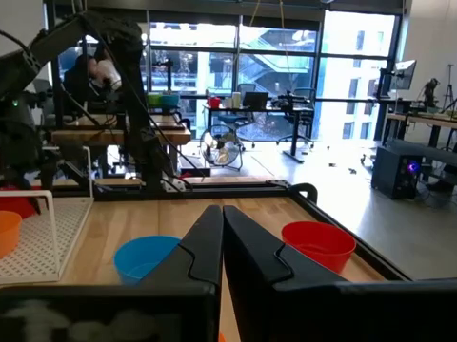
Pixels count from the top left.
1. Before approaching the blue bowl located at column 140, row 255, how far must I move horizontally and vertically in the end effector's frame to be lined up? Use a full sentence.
In the gripper's own frame, pointing the fingers straight at the blue bowl located at column 140, row 255 calls for a shift of 0.103 m to the left and 0.241 m down.
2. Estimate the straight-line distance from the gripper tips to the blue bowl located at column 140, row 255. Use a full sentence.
The blue bowl located at column 140, row 255 lies roughly 0.406 m from the fingertips.
